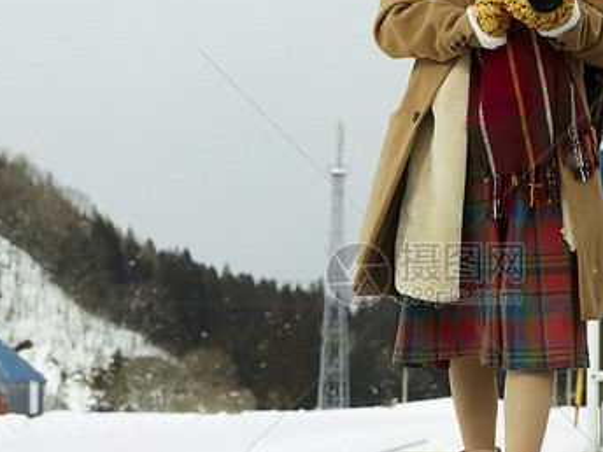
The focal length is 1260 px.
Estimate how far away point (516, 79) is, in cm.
266.3
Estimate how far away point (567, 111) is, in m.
2.69
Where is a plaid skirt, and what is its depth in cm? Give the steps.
Position in the image: (502, 295)
Endpoints: (442, 368), (561, 219)
Apparent size = sqrt((561 - 442)**2 + (368 - 219)**2) = 191 px
True size ~ 41.5 cm
Depth = focal length * true size / apparent size = 1260 * 41.5 / 191 = 273.8 cm
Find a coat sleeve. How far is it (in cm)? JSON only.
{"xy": [596, 30], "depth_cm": 259.2}
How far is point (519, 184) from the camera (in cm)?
269.5
